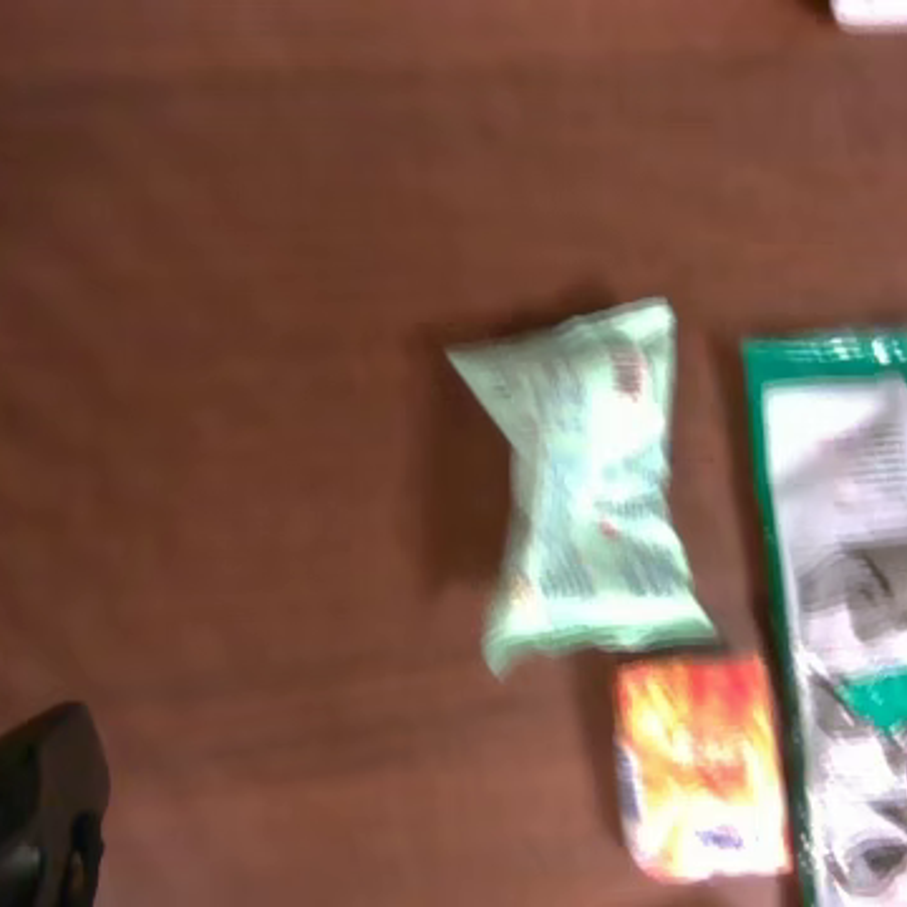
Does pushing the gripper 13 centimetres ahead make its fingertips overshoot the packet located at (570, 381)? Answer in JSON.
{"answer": false}

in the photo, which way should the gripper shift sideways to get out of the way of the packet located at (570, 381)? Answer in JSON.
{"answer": "left"}

